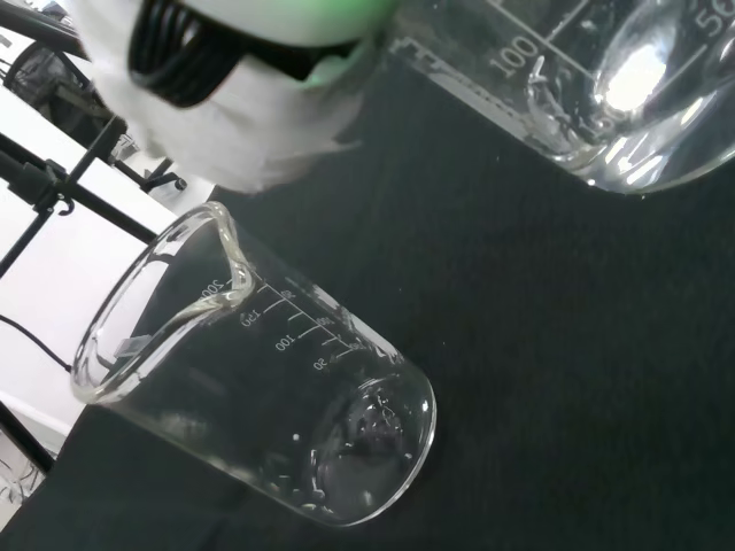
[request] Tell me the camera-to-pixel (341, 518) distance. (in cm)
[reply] 22.9
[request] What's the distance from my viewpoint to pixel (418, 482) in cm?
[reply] 22.2
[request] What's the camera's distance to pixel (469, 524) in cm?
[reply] 19.9
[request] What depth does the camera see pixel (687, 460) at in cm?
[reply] 16.7
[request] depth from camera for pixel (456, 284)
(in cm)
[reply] 27.4
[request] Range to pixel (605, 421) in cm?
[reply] 18.9
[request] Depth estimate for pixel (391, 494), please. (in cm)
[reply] 22.4
